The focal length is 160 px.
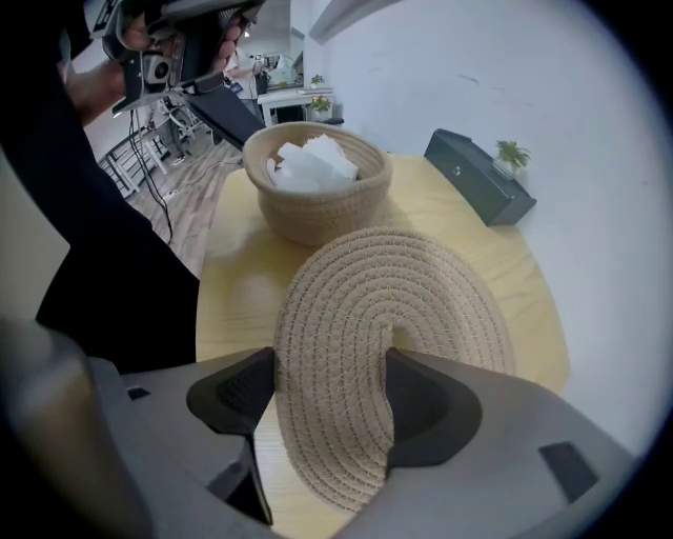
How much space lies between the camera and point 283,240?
19.4cm

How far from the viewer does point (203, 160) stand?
5.815 feet

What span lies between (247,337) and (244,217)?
167 millimetres

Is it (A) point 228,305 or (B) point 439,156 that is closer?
(A) point 228,305

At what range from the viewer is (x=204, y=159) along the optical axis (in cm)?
178.8

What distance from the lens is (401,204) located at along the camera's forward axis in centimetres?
23.1

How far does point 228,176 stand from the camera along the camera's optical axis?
10.31 inches

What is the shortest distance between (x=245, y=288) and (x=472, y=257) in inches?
12.08

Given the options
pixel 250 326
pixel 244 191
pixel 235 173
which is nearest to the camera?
pixel 250 326

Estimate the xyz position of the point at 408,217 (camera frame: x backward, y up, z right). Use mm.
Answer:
(-219, 80, 110)

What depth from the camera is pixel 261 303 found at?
15.7 cm

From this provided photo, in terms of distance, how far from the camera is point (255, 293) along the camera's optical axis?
0.16 m

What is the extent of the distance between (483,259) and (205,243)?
1.54 m

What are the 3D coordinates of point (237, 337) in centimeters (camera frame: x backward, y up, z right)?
(-14.0, -6.6, -9.8)

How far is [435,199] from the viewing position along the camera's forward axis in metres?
0.25

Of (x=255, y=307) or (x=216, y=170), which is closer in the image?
(x=255, y=307)

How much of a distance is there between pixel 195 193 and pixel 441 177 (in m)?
2.23

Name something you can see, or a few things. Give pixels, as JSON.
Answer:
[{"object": "dark green case", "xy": [478, 177]}, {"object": "round woven rope box", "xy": [317, 194]}]
